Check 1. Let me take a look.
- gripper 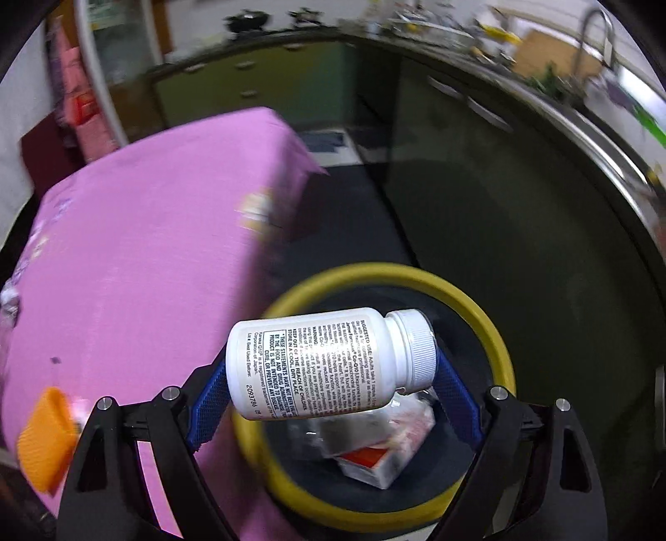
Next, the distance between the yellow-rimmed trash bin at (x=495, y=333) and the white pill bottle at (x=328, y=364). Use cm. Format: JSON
{"answer_cm": 17.9}
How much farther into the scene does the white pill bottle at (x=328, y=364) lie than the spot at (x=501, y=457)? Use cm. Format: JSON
{"answer_cm": 4.0}
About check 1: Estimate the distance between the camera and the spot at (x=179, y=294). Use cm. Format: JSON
{"answer_cm": 16.4}
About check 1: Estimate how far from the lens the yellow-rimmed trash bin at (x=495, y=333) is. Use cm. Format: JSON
{"answer_cm": 18.7}
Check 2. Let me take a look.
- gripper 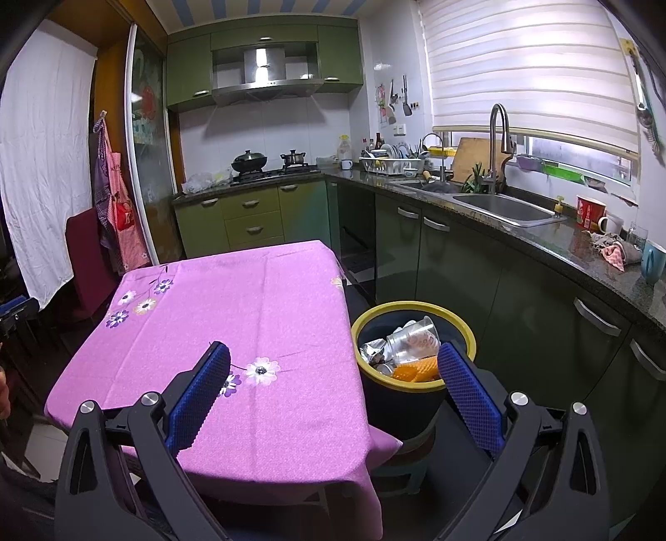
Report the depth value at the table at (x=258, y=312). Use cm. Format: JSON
{"answer_cm": 45.5}
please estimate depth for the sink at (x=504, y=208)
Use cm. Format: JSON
{"answer_cm": 74.8}
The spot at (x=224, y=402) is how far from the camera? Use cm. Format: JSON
{"answer_cm": 27.8}
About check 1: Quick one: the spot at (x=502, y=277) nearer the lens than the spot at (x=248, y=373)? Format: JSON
{"answer": false}
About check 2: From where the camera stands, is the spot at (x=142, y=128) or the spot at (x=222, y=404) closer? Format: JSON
{"answer": "spot at (x=222, y=404)"}
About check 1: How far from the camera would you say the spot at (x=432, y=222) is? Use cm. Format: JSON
{"answer_cm": 75.1}
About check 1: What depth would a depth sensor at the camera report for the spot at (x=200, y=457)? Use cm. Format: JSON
{"answer_cm": 11.0}
